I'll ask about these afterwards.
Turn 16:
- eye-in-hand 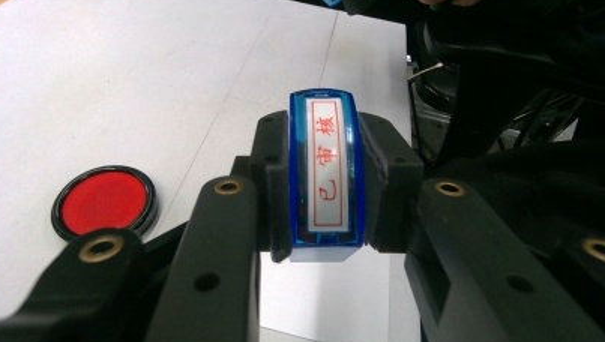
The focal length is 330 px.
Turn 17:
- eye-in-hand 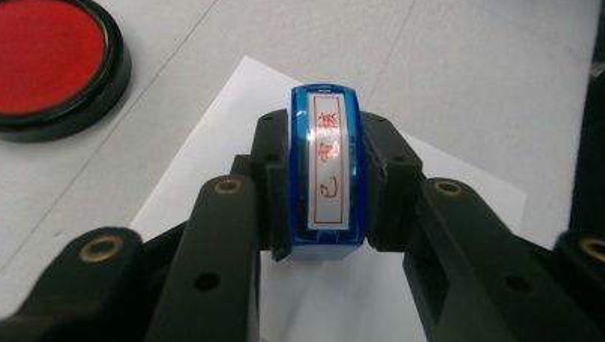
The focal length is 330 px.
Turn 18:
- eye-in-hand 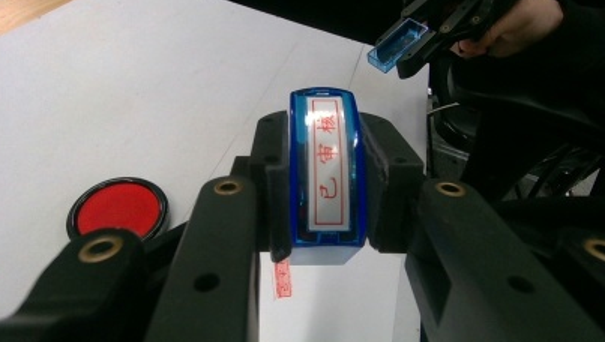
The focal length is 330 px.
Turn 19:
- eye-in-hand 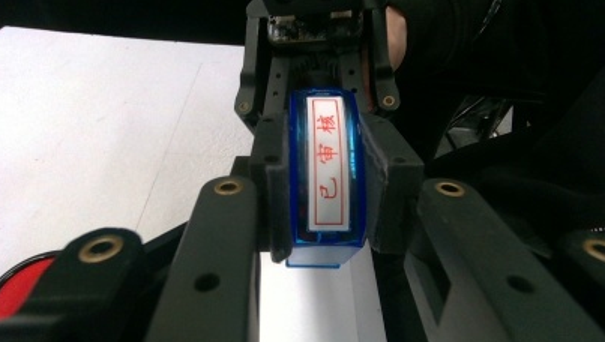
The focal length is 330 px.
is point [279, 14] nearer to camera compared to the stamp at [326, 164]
no
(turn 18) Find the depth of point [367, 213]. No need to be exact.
91 mm
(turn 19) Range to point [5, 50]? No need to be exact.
431 mm
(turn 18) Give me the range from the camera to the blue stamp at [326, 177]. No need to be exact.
86 mm
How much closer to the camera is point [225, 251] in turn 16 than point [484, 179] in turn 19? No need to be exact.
261 mm
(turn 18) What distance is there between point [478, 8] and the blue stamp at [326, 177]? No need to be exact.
259 mm
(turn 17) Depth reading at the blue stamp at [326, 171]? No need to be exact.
82 mm
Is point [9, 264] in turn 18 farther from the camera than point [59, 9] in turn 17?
yes
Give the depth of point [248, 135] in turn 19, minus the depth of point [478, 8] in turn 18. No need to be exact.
103 mm
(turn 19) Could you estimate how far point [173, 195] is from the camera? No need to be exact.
298 mm
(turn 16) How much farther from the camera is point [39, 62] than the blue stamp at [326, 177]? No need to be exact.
249 mm
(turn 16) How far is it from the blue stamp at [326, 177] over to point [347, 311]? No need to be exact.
174 mm
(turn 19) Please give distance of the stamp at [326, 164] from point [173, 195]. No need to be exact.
249 mm
